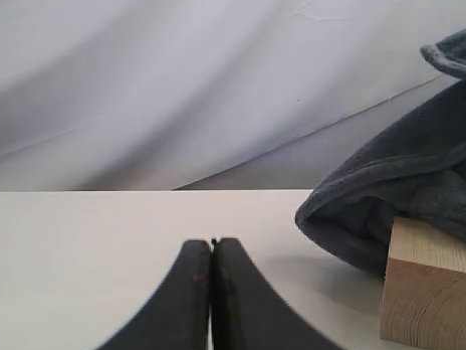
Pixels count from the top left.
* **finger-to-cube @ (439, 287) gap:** 201 mm
